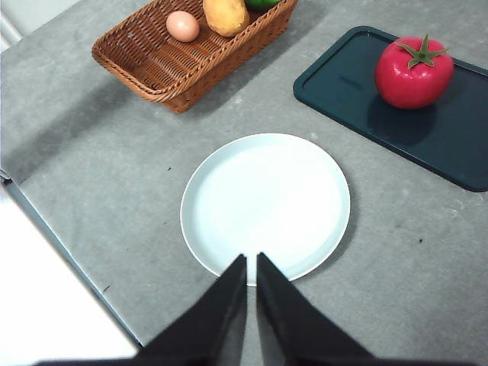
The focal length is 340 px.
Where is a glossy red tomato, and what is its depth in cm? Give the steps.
Location: (413, 72)
Edges: (414, 36), (414, 108)
Size in the image = 108 - 36 = 72 px
Actual size: about 7.8 cm
Depth = focal length * actual size / size in the image = 340 * 7.8 / 72 = 36.8 cm
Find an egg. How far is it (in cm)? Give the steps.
Location: (183, 27)
Edges: (172, 36), (192, 16)
Size in the image = sqrt((192 - 172)^2 + (36 - 16)^2) = 28 px
Actual size: about 4.4 cm
Depth = focal length * actual size / size in the image = 340 * 4.4 / 28 = 53.4 cm
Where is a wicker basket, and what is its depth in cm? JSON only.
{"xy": [152, 69], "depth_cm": 54.0}
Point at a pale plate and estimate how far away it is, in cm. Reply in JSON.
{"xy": [229, 175], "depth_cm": 41.6}
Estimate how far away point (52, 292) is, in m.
0.388
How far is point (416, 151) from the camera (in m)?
0.385
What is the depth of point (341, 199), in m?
0.366
